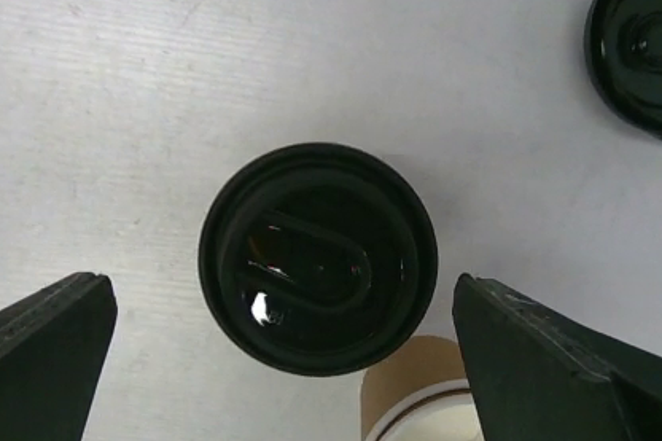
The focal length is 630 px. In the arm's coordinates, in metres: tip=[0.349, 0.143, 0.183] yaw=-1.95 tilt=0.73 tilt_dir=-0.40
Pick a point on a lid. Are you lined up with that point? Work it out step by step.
Lid: pixel (315, 252)
Going straight down, the gripper lands at: (271, 203)
Offset right in the image ≈ 0.016 m
Offset up in the image ≈ -0.017 m
Image right, in the arm's axes = (cos(yaw), sin(yaw)) = (cos(-1.95), sin(-1.95)) = (-0.370, -0.929)
Image up, in the arm's axes = (-sin(yaw), cos(yaw)) = (0.929, -0.370)
Move = offset right × image right + offset up × image up = 0.016 × (-0.370, -0.929) + (-0.017) × (0.929, -0.370) = (-0.022, -0.009) m
Target = tip + move = (0.349, 0.143) + (-0.022, -0.009) = (0.327, 0.134) m
Length of the move = √((-0.022)² + (-0.009)²) = 0.024 m
Lined up (within 0.02 m)? 0.024 ≥ 0.02, so no
